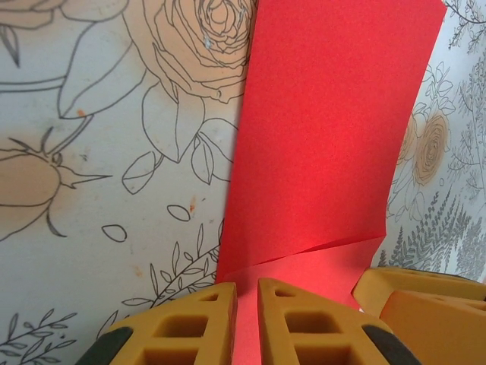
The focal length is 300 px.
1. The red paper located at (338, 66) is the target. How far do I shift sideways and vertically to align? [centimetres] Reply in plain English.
Slide 2.9 centimeters to the right and 6.4 centimeters up.
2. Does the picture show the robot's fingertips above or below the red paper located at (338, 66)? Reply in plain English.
The robot's fingertips appear below the red paper located at (338, 66) in the picture.
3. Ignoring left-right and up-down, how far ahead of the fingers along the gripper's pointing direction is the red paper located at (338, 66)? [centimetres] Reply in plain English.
Roughly 3.3 centimeters ahead of the tips.
